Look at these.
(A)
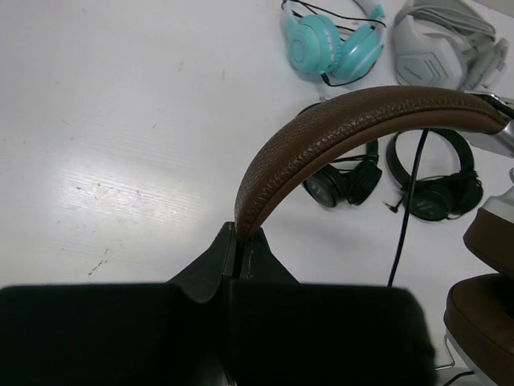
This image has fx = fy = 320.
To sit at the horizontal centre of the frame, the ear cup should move left.
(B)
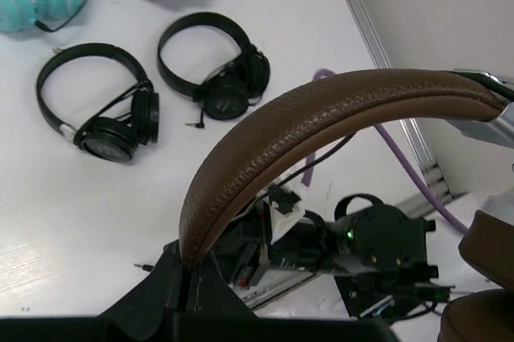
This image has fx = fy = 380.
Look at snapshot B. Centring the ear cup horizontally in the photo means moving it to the right.
